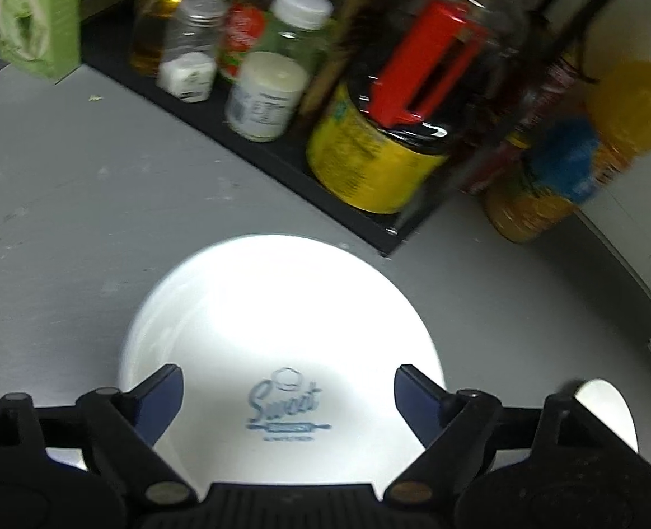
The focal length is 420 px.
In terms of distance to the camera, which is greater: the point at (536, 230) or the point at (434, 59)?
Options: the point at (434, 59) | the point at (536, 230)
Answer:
the point at (536, 230)
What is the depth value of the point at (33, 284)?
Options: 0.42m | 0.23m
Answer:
0.23m
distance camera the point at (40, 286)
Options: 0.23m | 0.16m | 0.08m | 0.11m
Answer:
0.23m
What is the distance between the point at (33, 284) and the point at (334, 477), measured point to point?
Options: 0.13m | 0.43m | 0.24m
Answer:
0.24m
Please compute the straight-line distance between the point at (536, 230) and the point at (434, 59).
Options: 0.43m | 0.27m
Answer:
0.27m
